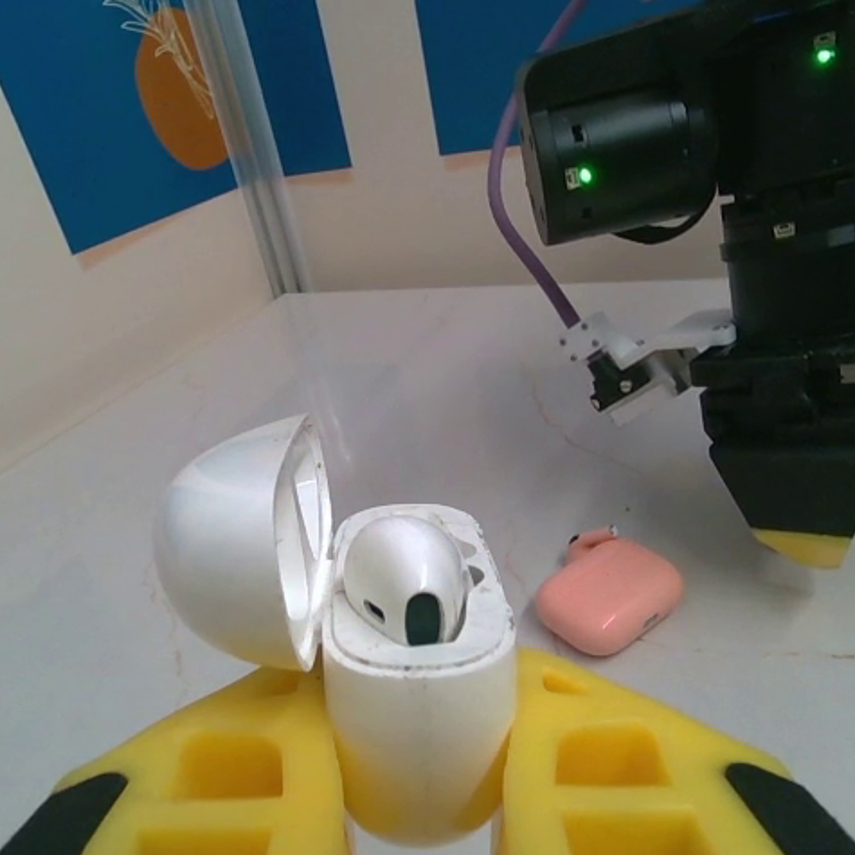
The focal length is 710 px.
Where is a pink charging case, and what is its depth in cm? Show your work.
Location: (616, 589)
Edge pixels: (565, 566), (653, 626)
Size in the image = √((653 − 565)² + (626 − 566)²) = 107 px
Real size ≈ 4.4 cm
Distance = focal length × real size / size in the image = 710 × 4.4 / 107 = 29.2 cm
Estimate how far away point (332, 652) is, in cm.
7.1
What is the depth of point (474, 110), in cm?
71.2
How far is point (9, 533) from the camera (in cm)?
47.7
